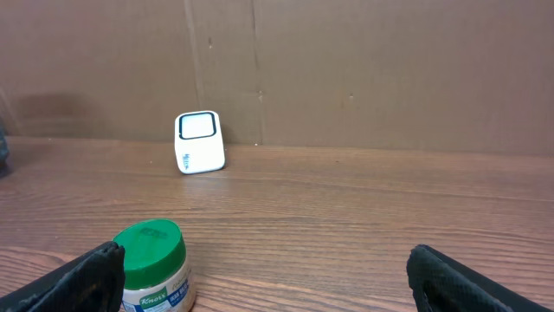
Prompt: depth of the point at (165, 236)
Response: 261 mm

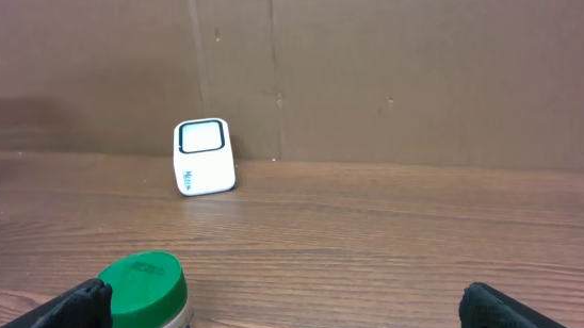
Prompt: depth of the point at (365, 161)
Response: 631 mm

